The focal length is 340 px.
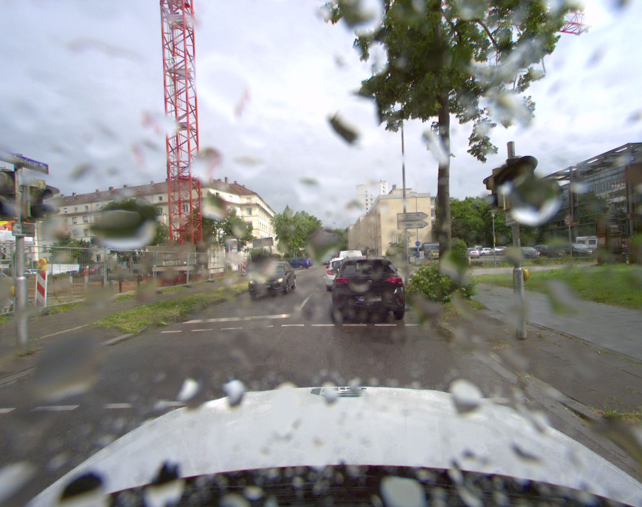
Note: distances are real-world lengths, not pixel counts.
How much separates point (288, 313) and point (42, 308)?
7.19m

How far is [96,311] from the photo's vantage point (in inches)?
415

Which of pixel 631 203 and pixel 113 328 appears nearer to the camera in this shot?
pixel 113 328

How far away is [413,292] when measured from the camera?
9.91 metres

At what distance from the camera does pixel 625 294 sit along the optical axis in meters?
8.26

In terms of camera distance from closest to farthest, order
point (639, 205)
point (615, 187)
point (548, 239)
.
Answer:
1. point (639, 205)
2. point (615, 187)
3. point (548, 239)

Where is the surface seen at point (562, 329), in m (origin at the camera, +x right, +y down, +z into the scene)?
(4.09, 1.27, 5.63)

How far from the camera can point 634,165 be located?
171ft

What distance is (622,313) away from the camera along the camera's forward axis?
6618 millimetres

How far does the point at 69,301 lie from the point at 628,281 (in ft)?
59.6

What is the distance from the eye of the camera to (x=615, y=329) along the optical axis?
5.46 m

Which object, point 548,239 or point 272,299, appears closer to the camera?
point 272,299

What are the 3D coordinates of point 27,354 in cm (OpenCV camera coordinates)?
(-500, 171, 602)

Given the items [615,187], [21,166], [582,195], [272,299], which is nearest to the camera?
[21,166]

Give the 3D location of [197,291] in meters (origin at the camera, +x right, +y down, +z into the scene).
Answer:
(-6.02, 1.85, 16.85)

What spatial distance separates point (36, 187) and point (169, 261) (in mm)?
22660

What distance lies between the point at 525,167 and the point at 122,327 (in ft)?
29.6

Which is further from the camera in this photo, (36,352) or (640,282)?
(640,282)

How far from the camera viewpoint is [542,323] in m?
6.23

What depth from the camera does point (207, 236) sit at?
1550 inches

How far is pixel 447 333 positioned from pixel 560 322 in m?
3.35

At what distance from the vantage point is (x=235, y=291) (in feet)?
53.3

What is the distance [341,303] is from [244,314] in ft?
11.0
